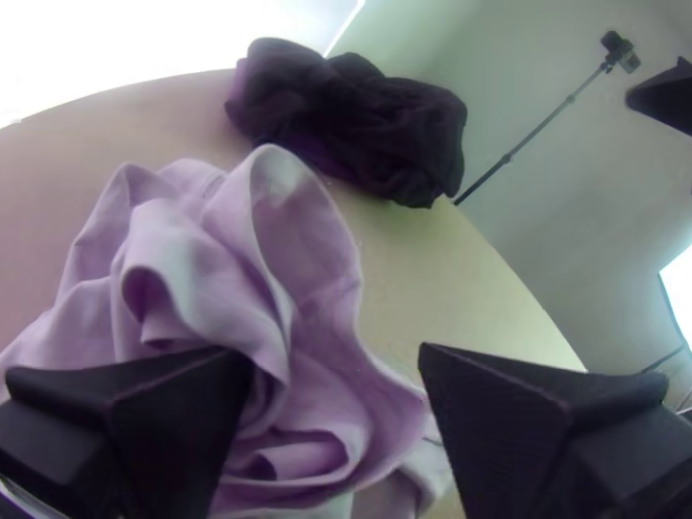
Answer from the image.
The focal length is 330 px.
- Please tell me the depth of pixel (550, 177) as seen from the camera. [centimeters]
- Roughly 139 centimeters.
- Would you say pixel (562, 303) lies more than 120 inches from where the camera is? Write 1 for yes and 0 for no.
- 0
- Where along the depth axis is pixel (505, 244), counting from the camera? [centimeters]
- It's roughly 169 centimeters from the lens.
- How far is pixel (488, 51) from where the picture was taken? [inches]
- Pixel (488, 51) sits about 50 inches away.
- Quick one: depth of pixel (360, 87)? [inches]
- 13 inches, roughly.
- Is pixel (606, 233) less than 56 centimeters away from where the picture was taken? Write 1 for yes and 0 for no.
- 0
